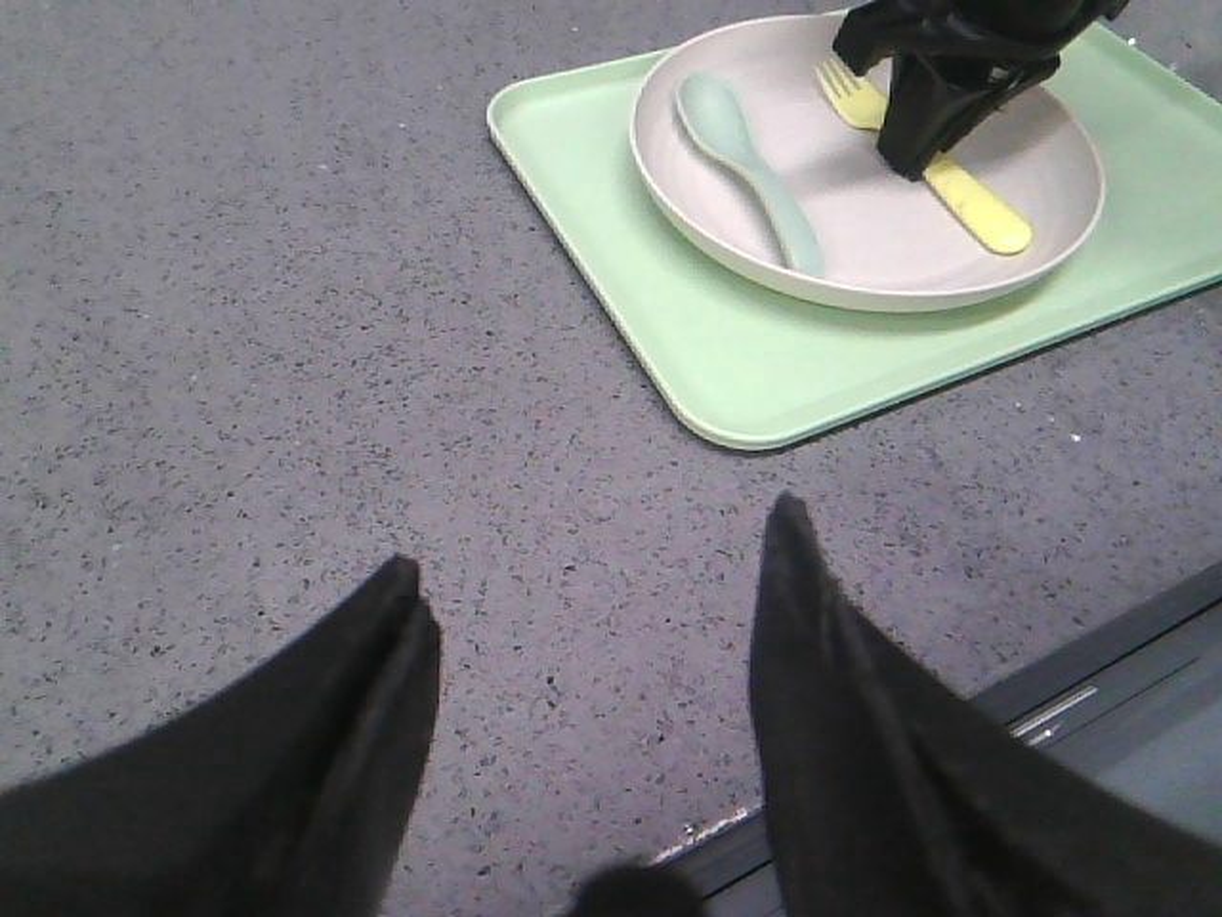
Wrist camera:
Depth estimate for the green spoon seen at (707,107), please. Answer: 47.5 centimeters.
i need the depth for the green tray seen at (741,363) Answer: 39.0 centimeters.
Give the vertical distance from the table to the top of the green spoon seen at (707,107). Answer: 2.4 centimeters.
